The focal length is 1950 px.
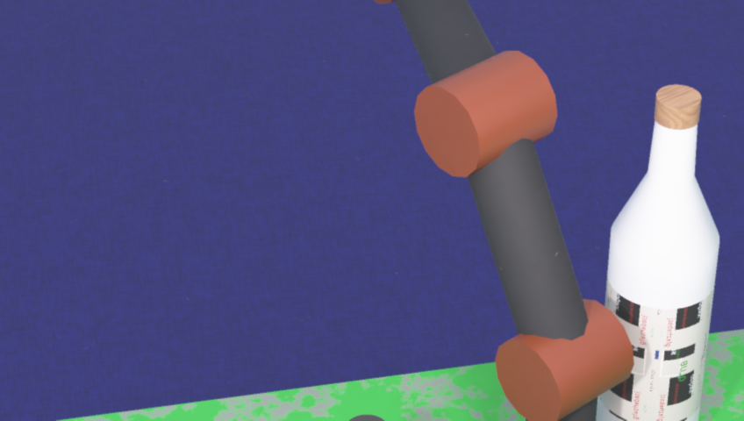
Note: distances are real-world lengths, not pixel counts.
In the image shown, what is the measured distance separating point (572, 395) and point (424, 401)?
0.22m

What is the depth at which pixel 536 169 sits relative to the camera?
1.31 metres

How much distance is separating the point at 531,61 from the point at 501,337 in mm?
1385

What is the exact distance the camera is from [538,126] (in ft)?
4.28

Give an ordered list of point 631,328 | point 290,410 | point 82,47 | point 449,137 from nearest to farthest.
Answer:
1. point 449,137
2. point 631,328
3. point 290,410
4. point 82,47

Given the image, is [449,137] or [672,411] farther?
[672,411]

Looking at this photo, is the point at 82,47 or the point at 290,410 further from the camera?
the point at 82,47

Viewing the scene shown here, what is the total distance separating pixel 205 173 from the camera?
117.81 inches

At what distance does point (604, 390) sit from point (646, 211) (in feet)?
0.42

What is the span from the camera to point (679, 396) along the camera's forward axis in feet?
4.64

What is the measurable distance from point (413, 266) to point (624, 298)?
142.6 centimetres

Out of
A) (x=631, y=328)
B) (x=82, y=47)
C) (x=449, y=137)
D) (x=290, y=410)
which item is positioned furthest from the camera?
(x=82, y=47)

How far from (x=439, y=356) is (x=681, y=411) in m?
1.21

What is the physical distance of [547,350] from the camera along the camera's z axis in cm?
131.6

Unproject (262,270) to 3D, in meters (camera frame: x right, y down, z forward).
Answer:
(-0.156, 0.086, 2.790)

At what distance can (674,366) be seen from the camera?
1.40 metres

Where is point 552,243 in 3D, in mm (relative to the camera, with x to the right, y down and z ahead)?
(121, 22, 1316)

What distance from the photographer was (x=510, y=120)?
4.217 ft

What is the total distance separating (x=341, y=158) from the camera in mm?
3023

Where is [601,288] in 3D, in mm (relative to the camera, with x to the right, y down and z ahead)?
(323, 111, 2749)

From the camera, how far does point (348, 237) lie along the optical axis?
2.85m

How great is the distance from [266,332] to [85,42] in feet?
2.81

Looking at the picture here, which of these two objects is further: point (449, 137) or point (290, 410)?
point (290, 410)
